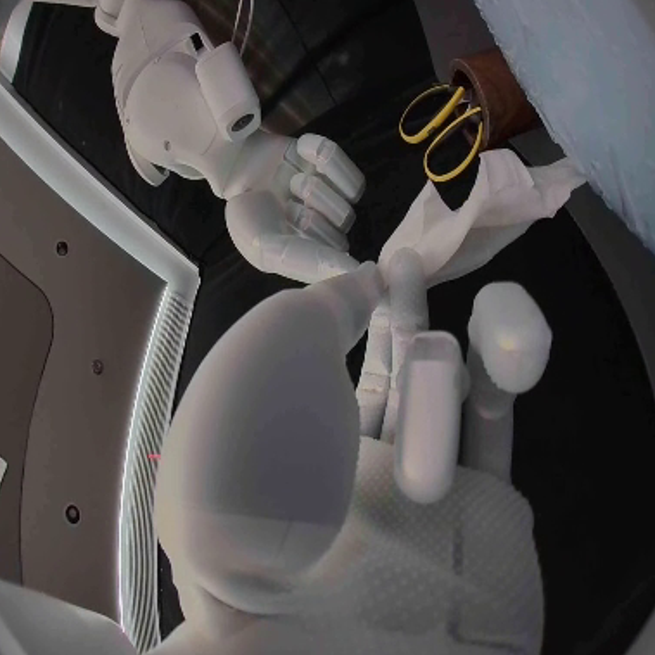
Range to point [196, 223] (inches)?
49in, roughly.

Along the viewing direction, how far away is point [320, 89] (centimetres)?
Estimated at 77cm.

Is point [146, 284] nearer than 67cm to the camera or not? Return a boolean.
false

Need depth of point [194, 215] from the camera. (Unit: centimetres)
120cm.

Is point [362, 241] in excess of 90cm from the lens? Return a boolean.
false

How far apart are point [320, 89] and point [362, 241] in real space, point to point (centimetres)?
~60cm

